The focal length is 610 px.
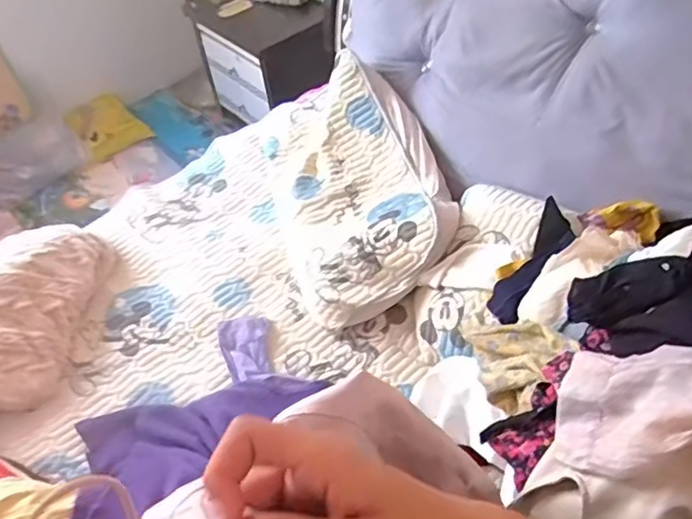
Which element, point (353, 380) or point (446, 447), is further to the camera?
point (446, 447)

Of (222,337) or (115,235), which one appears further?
(115,235)

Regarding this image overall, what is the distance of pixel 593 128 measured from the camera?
1.16 m

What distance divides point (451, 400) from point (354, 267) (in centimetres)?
31.9

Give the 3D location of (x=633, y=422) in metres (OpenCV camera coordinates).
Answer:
(0.285, 0.162, 0.605)

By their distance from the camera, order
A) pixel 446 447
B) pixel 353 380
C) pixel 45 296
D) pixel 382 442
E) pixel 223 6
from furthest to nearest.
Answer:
1. pixel 223 6
2. pixel 45 296
3. pixel 446 447
4. pixel 382 442
5. pixel 353 380

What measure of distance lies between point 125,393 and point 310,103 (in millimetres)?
824

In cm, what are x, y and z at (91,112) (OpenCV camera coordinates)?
(-94.8, -54.7, 227.7)

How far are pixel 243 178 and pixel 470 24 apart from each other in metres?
0.63

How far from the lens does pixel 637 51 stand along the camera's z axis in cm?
111.5

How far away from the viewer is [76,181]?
2224 millimetres

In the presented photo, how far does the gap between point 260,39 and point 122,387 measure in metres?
1.27

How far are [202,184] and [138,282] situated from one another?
31.4 cm

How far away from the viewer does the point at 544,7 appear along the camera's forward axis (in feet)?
3.96

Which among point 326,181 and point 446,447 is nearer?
point 446,447

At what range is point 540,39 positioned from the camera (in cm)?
120.3

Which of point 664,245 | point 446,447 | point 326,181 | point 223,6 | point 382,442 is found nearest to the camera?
point 382,442

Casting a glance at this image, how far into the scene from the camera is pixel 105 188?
2.18 m

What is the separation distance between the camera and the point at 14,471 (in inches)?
39.81

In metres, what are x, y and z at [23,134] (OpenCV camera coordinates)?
(-1.122, -0.433, 2.131)

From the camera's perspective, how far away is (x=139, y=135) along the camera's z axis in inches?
93.60

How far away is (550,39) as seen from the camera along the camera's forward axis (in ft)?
3.90

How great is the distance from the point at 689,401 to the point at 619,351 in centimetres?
13.9
